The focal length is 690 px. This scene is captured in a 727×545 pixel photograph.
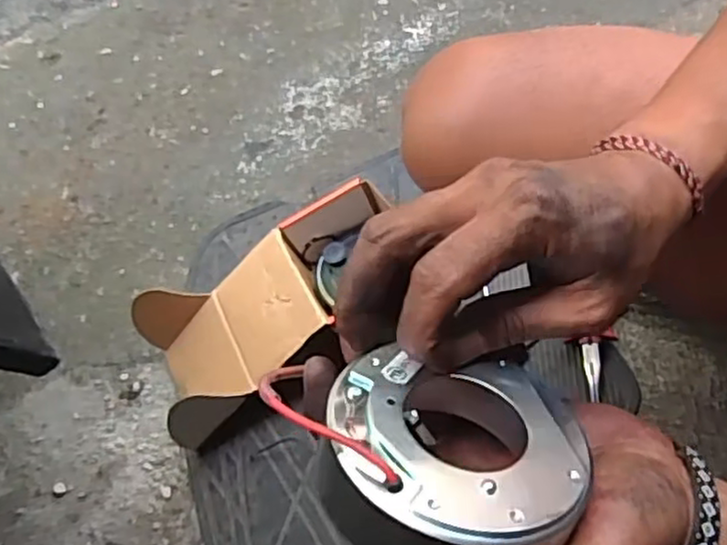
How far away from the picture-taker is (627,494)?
234 mm

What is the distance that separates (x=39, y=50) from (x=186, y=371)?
632mm

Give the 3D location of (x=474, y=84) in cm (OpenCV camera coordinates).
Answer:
(6.5, -11.0, 39.0)

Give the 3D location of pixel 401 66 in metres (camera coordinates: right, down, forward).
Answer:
(0.058, -0.301, 0.984)

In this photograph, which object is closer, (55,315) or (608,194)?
(608,194)

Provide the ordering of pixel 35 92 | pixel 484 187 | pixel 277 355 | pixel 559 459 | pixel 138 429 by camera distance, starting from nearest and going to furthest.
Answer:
1. pixel 559 459
2. pixel 484 187
3. pixel 277 355
4. pixel 138 429
5. pixel 35 92

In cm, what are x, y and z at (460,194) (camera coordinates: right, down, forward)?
(3.7, -3.0, 25.6)

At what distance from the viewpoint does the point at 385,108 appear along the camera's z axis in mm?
957

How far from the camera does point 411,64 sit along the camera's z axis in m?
0.99

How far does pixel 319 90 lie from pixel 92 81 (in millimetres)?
355

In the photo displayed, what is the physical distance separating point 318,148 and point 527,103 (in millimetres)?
595

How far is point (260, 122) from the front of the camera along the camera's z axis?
99.5 cm

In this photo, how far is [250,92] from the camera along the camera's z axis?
1025 millimetres

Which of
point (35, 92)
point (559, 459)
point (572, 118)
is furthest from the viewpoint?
point (35, 92)

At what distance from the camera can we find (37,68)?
3.678 feet

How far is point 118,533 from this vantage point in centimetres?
79.6

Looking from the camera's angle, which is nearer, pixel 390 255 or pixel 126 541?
pixel 390 255

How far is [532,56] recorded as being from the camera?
0.39m

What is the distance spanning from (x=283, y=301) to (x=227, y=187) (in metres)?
0.27

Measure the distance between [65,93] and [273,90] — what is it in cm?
32.2

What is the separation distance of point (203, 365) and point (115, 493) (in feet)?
0.55

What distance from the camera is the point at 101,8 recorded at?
45.69 inches

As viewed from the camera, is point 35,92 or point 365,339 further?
point 35,92
